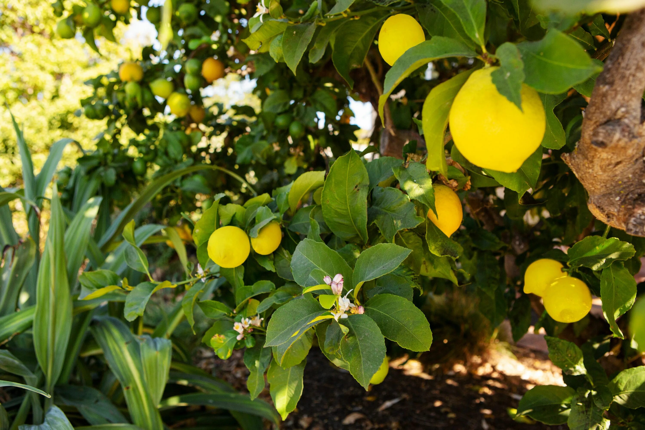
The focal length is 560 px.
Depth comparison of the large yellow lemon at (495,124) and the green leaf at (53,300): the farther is the green leaf.
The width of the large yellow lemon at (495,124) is 0.070 m.
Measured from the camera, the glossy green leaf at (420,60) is 0.408 m away.
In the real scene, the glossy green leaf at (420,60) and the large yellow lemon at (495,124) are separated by 0.072 m, point to point.
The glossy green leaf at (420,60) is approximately 0.054 m in width.
